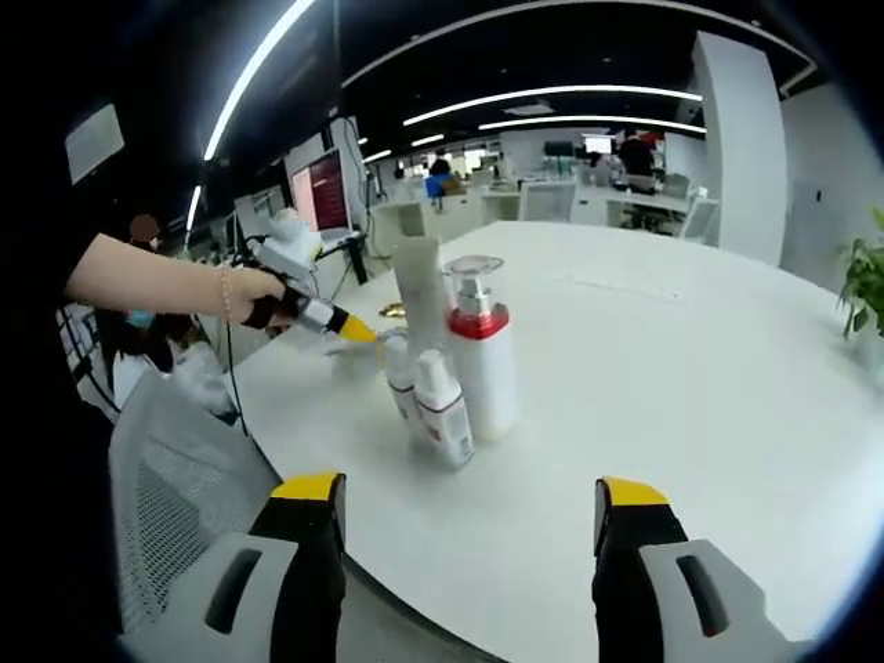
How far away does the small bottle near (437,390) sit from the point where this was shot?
Approximately 19.9 cm

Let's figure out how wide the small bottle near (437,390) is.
Approximately 3.3 cm

